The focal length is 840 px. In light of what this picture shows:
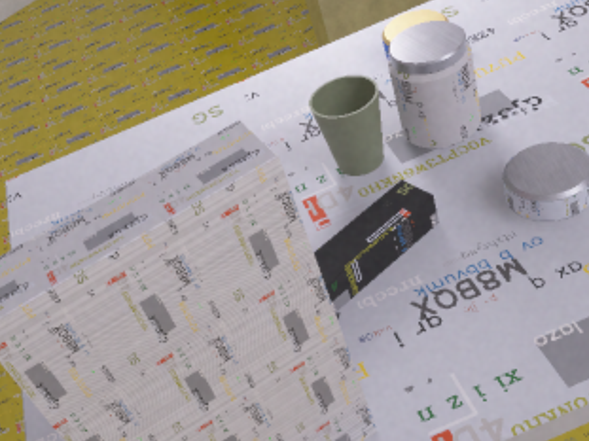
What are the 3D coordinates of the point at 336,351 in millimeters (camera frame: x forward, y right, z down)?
(621, 31, 97)

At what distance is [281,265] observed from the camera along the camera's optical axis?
1.806 ft

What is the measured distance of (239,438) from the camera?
2.026ft

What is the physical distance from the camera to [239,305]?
0.550m

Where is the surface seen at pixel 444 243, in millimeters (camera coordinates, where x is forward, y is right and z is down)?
(839, 148, 23)

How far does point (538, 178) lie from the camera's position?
2.686 feet

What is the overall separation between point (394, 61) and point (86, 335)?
51.0cm

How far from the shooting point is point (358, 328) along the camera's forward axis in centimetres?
78.8

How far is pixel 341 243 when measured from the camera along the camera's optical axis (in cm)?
81.9

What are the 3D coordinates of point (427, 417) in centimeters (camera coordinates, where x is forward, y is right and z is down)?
(70.0, 11.0, 16.4)

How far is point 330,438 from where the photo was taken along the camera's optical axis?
672 millimetres

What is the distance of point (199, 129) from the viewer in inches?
43.41

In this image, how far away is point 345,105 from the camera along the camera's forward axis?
95.3 cm

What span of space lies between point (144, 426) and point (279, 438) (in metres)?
0.121

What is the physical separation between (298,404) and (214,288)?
0.147 m

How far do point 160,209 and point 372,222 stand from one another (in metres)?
0.366
